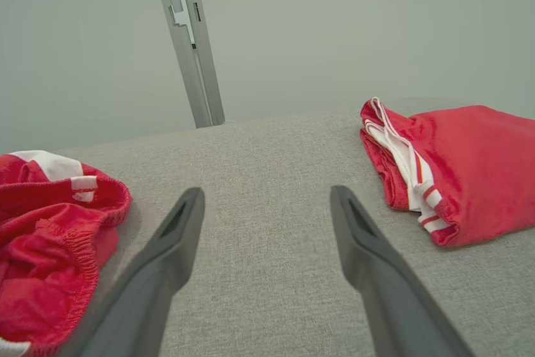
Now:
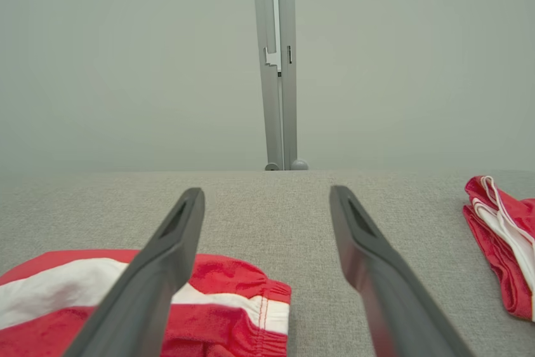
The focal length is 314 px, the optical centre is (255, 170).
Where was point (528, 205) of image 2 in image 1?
[413, 119]
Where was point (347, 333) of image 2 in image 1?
[249, 249]
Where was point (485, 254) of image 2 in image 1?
[374, 165]
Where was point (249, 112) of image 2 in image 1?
[167, 78]
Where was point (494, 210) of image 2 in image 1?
[381, 126]
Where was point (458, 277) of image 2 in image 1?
[350, 187]
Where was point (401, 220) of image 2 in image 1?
[305, 150]
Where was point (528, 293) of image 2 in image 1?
[404, 186]
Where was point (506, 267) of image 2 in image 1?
[388, 171]
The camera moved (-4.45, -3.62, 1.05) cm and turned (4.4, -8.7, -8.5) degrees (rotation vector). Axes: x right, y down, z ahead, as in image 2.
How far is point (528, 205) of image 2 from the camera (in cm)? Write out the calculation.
Same point in image 1: (413, 119)
Lens distortion: too large to triangulate
Depth ≈ 30.8 cm
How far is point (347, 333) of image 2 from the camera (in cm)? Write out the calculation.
Same point in image 1: (249, 249)
Lens distortion: small
Without the rotation = (249, 249) rotated by (-4.4, 8.7, 8.5) degrees = (283, 277)
Shift in x = 283 - 347 = -64 px
Pixels from centre = 283 - 255 = 28 px
Depth = (focal length × move right - pixels from centre × move ahead) / shift = (314 × (-4.45) - 28 × 1.05) / (-64) = (-1397.3 - 29.4) / (-64) = -1426.7 / (-64) = 22.3 cm
